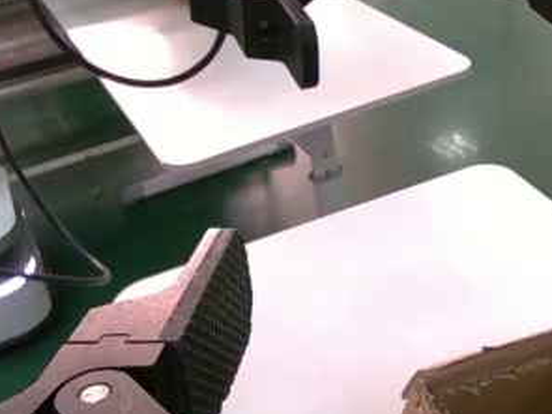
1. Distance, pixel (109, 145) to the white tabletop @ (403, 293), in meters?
~1.739 meters
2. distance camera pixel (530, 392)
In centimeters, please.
~48.4 centimeters
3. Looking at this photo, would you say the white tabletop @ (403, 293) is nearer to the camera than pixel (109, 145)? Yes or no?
yes
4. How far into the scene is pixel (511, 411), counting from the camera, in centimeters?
~48.9 centimeters
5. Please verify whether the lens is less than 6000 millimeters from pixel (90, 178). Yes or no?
yes
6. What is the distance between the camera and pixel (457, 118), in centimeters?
~250.6 centimeters
